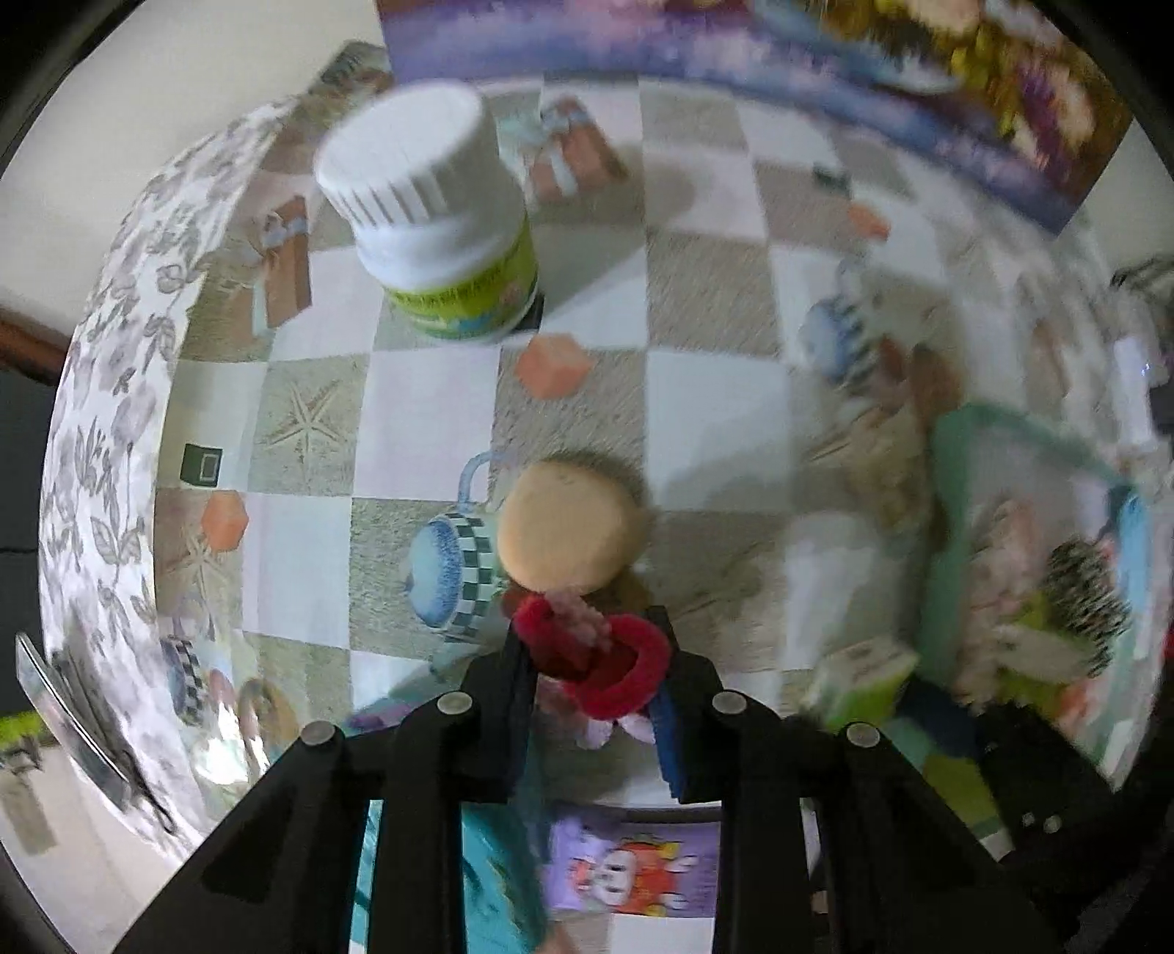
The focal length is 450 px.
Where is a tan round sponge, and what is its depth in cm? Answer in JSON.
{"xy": [565, 525], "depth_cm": 15.9}
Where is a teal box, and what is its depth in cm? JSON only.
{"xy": [487, 873], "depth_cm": 8.1}
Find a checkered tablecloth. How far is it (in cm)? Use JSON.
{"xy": [434, 410], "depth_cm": 18.0}
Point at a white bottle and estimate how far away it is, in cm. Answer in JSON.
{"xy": [439, 219], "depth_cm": 10.0}
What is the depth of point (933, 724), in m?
0.119
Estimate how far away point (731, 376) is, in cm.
17.9
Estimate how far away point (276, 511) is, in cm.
17.4
